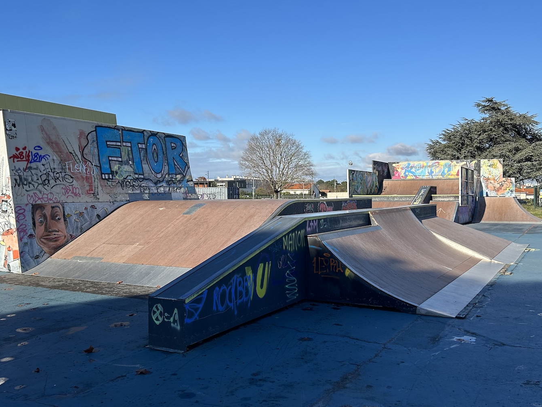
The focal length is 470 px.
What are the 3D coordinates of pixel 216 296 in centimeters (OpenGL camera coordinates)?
(-55, -93, -471)

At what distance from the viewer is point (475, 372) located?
12.6ft

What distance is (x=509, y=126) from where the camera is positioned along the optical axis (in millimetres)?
45310

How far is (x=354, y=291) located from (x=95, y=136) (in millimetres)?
8107

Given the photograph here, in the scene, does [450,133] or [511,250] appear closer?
[511,250]

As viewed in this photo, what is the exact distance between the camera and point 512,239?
1491cm

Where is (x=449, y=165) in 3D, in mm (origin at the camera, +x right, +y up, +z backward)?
(10849, 2305, -28617)

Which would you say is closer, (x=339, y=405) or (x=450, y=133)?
(x=339, y=405)

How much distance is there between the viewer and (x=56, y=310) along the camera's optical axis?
238 inches

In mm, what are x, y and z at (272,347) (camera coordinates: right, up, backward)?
(8, -1366, -4471)

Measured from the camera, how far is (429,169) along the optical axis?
2964 centimetres

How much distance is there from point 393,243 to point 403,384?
4797 millimetres

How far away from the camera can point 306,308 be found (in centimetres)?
609

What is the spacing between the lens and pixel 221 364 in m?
4.00

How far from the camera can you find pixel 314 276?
649cm

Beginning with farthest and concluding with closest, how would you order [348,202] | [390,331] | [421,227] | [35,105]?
1. [35,105]
2. [348,202]
3. [421,227]
4. [390,331]

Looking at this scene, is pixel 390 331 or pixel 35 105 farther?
pixel 35 105

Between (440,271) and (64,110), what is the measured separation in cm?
3488

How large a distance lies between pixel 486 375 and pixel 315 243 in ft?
9.80

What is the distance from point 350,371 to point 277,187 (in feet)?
149

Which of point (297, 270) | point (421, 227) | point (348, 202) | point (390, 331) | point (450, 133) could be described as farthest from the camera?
point (450, 133)

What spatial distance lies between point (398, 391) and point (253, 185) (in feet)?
156

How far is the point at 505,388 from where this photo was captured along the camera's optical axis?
11.6ft
